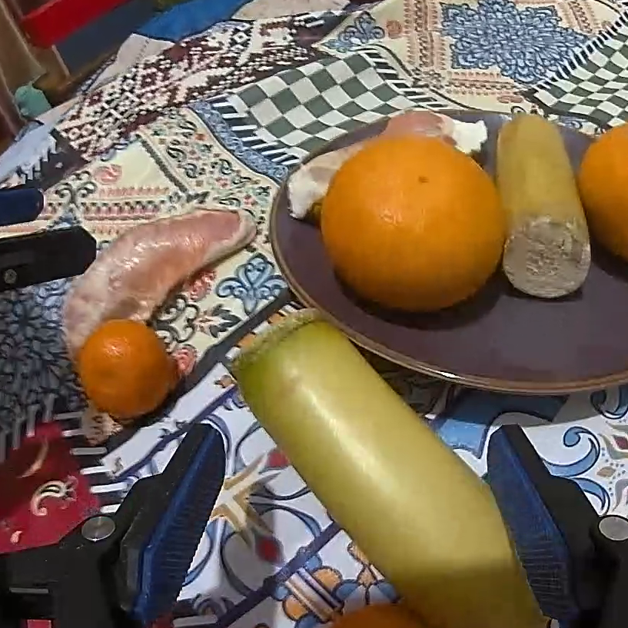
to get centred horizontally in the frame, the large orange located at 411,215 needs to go left.
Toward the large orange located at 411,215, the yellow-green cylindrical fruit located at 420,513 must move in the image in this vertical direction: up.
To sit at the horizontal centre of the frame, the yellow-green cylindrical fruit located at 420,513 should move left.
